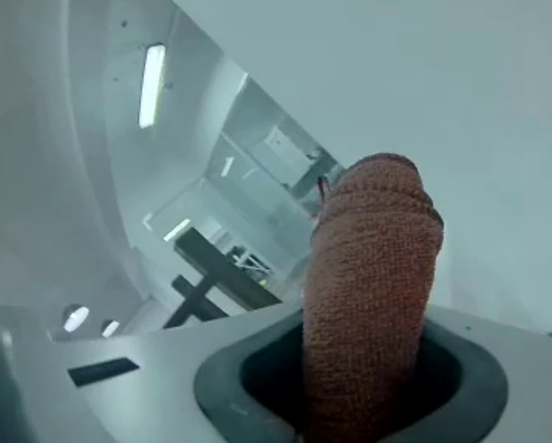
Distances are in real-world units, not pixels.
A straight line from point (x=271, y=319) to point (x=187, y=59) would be 364.5 cm long.
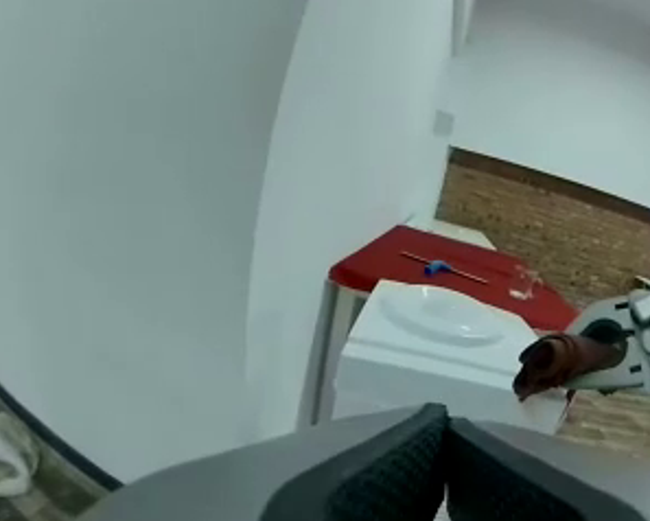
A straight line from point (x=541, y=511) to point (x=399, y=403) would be 31.0 cm long.
